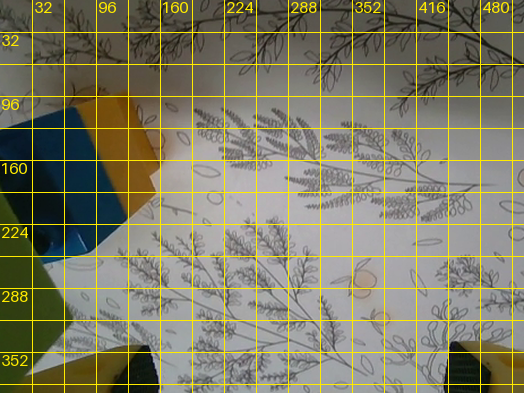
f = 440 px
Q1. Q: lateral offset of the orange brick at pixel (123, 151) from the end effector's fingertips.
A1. Left: 0.058 m

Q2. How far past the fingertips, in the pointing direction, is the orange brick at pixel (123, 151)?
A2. 0.069 m

